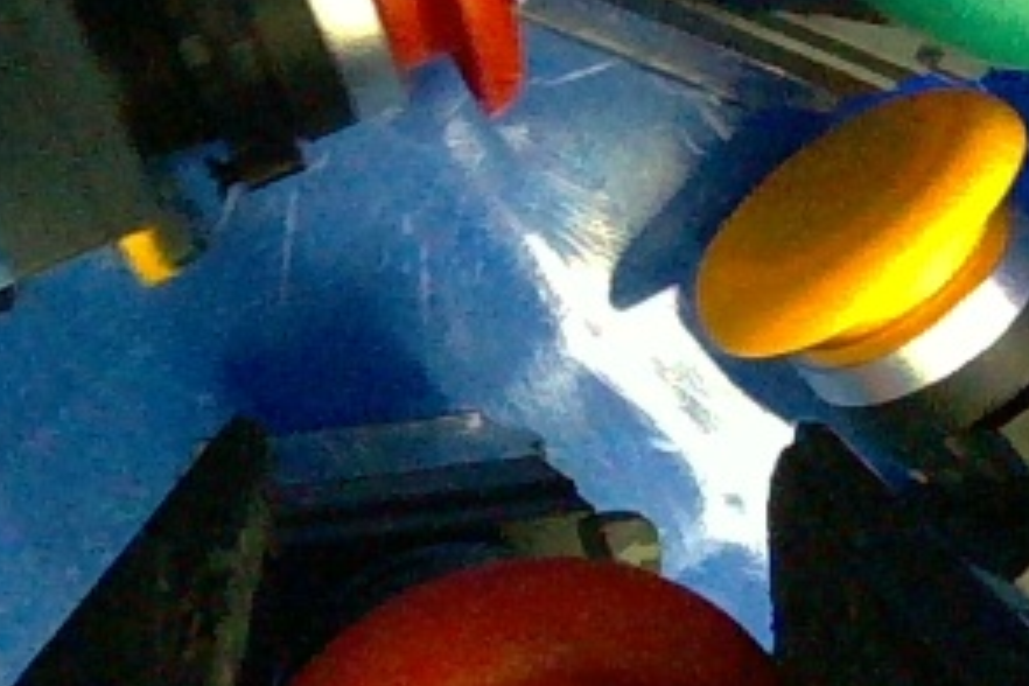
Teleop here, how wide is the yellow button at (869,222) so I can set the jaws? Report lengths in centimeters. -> 3.6 centimeters
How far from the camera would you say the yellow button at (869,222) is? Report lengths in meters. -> 0.133 meters
